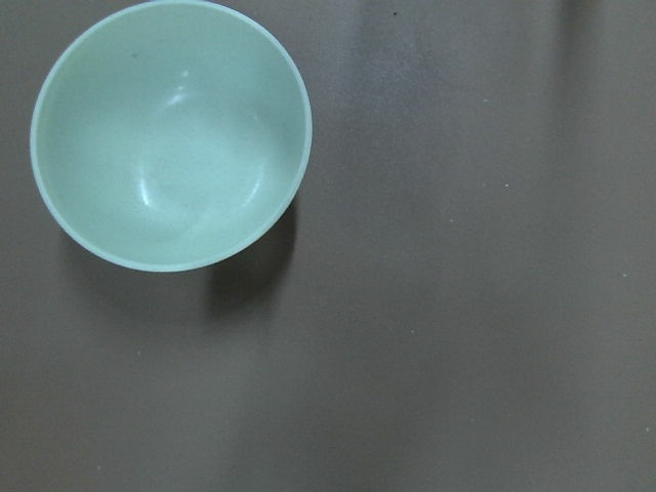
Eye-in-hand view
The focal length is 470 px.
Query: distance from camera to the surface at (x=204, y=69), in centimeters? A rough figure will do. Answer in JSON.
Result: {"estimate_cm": 27}
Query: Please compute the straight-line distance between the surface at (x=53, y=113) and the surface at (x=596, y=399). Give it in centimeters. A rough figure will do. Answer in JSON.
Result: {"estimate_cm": 32}
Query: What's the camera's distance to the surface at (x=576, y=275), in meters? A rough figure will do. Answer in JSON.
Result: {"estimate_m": 0.27}
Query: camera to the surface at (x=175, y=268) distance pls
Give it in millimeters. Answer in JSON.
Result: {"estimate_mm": 217}
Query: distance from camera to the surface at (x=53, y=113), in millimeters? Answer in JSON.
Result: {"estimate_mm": 233}
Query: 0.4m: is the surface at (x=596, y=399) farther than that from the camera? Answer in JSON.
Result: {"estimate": false}
